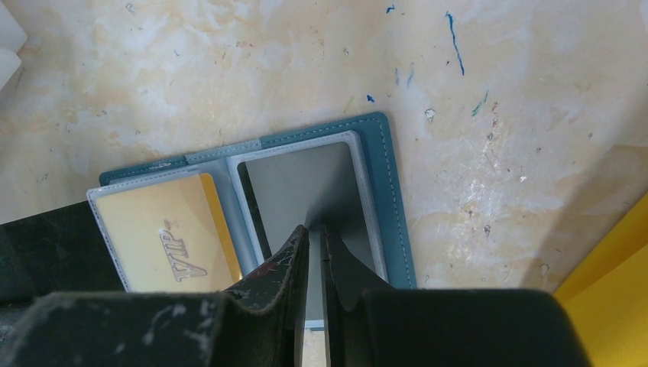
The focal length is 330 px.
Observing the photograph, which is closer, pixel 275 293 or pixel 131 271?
pixel 275 293

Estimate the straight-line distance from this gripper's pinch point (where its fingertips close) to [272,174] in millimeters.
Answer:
33

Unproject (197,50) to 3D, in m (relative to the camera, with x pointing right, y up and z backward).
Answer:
(-0.059, 0.063, -0.154)

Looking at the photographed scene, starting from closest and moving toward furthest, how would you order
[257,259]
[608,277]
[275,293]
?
[275,293] < [608,277] < [257,259]

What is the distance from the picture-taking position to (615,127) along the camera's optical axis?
12.4 cm

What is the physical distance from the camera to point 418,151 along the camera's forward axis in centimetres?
14.3

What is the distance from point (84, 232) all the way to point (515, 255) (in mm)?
212

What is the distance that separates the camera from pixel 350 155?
14.5cm

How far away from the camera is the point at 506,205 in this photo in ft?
0.459

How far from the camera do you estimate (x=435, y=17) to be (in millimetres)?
128

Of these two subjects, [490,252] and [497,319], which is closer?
[497,319]

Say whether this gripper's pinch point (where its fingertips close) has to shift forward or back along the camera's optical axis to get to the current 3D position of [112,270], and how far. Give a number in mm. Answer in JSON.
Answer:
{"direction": "forward", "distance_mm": 35}

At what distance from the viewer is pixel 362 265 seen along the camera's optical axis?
96mm

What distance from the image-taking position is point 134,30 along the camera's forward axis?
0.519 ft

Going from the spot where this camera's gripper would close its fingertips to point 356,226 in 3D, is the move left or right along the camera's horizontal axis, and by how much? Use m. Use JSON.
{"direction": "right", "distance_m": 0.019}

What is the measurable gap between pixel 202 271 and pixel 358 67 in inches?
5.02

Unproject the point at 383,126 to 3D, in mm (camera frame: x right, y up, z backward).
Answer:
(26, 25, -142)

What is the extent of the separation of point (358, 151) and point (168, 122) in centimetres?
9.8

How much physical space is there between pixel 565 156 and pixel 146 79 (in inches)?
7.57

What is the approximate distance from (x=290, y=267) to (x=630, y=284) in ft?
0.363

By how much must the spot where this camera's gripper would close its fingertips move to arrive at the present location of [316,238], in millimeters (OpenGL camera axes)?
(0, -5, -12)

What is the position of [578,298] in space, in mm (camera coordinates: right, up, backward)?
(95, -42, -122)

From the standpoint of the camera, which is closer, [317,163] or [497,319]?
[497,319]

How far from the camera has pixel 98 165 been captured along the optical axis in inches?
7.25

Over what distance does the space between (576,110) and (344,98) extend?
0.297 ft

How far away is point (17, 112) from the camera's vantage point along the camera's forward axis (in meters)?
0.188

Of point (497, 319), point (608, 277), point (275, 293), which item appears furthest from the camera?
point (608, 277)
